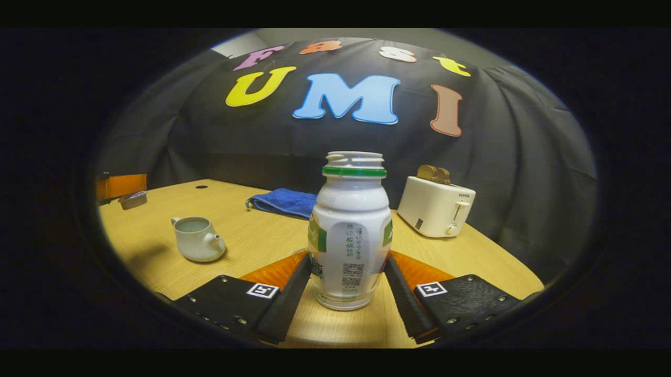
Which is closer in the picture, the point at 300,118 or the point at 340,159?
the point at 340,159

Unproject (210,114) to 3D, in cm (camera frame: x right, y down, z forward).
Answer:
(-56.8, -48.2, 54.7)

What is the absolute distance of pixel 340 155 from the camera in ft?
0.335

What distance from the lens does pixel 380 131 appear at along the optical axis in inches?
20.22

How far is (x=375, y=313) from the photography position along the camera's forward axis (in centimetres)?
14.0

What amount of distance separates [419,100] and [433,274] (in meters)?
0.639

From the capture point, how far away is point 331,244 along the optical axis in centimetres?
10.8

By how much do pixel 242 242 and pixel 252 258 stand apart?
0.054 meters

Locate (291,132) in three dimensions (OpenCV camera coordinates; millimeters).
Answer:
(-147, -301, 570)

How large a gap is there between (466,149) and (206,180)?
3.616 feet

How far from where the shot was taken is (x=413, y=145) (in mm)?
508

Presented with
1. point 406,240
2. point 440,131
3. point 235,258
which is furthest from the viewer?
point 440,131

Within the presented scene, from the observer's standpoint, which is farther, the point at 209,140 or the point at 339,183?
the point at 209,140

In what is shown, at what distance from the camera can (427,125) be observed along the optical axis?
0.474m

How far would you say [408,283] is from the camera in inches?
3.46

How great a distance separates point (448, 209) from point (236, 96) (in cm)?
92.4

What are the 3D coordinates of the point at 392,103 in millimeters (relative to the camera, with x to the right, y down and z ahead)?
(206, -393, 471)

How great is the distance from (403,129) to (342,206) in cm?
54.5

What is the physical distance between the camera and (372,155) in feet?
0.334

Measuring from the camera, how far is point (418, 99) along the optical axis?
0.447 m

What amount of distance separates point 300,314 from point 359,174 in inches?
6.01

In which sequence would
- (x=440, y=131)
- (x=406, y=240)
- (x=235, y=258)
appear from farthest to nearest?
1. (x=440, y=131)
2. (x=406, y=240)
3. (x=235, y=258)

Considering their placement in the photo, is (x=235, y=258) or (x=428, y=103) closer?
(x=235, y=258)
